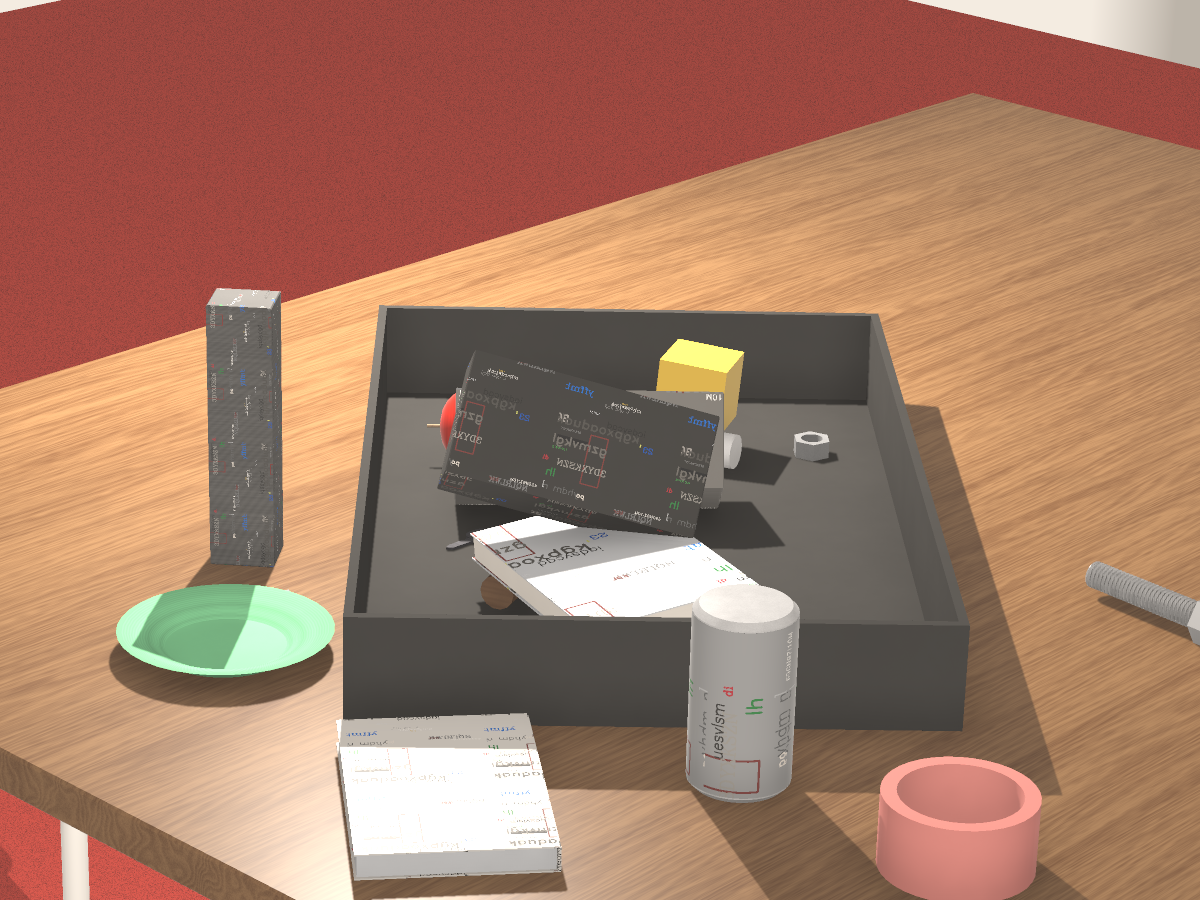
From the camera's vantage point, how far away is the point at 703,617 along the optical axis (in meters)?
2.064

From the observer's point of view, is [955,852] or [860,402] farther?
[860,402]

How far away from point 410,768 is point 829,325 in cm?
75.9

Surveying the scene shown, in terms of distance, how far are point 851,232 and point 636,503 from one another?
0.895 m

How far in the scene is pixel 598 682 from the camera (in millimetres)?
2179

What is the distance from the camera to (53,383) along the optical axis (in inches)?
108.03

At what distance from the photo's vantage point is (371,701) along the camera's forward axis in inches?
85.83

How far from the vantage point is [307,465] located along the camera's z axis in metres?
2.594

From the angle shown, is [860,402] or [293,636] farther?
[860,402]

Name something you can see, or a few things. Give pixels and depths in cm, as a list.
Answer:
- book (445, 797): 205.7 cm
- nut (811, 446): 261.6 cm

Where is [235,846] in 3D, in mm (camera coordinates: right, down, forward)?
(-218, 237, 2028)

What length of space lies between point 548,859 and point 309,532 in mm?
532

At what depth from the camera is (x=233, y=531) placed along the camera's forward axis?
7.888 ft

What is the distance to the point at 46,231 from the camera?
6.021 m

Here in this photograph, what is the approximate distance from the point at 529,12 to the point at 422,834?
566.6 cm

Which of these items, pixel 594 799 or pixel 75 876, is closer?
pixel 594 799

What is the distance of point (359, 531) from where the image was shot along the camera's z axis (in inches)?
90.03

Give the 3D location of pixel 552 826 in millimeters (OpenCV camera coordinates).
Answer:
(-28, 225, 2026)
